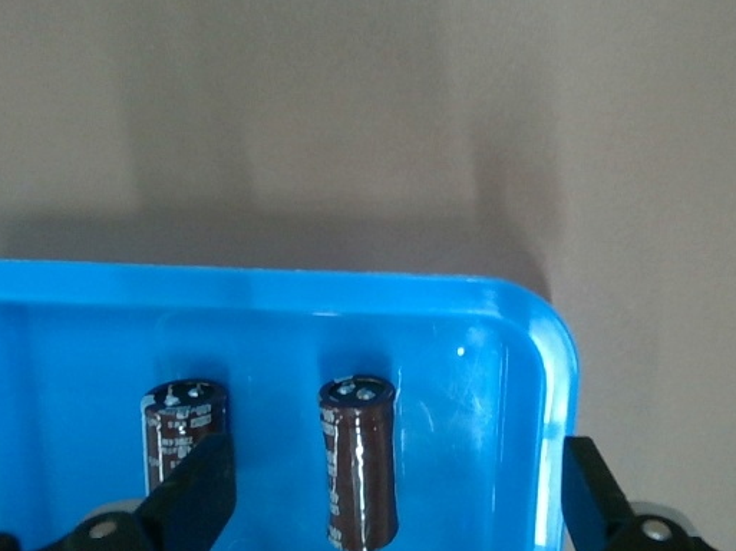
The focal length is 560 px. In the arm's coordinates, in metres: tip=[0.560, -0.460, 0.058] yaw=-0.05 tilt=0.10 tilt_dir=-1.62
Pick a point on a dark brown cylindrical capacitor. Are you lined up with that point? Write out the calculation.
Dark brown cylindrical capacitor: pixel (357, 403)
Spot straight below the gripper: (408, 376)
Error right in the picture ≈ -0.017 m
Error up in the picture ≈ 0.000 m
Picture right, in the arm's axes = (cos(yaw), sin(yaw)) = (cos(-0.05), sin(-0.05)) = (0.999, -0.050)
Picture up, in the arm's axes = (-sin(yaw), cos(yaw)) = (0.050, 0.999)
Move = error right * picture right + error up * picture up = -0.017 * (0.999, -0.050) + 0.000 * (0.050, 0.999) = (-0.017, 0.001) m
Target = tip + move = (0.560, -0.460) + (-0.017, 0.001) = (0.543, -0.459) m
Length of the move = sqrt((-0.017)^2 + 0.001^2) = 0.017 m
Lined up (within 0.02 m)? 0.017 < 0.02, so yes
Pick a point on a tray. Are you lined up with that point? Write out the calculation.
Tray: pixel (71, 339)
Spot straight below the gripper: (408, 376)
Error right in the picture ≈ -0.138 m
Error up in the picture ≈ 0.017 m
Picture right, in the arm's axes = (cos(yaw), sin(yaw)) = (cos(-0.05), sin(-0.05)) = (0.999, -0.050)
Picture up, in the arm's axes = (-sin(yaw), cos(yaw)) = (0.050, 0.999)
Move = error right * picture right + error up * picture up = -0.138 * (0.999, -0.050) + 0.017 * (0.050, 0.999) = (-0.137, 0.024) m
Target = tip + move = (0.560, -0.460) + (-0.137, 0.024) = (0.423, -0.436) m
Length of the move = sqrt((-0.137)^2 + 0.024^2) = 0.139 m
Lined up (within 0.02 m)? 0.139 >= 0.02, so no
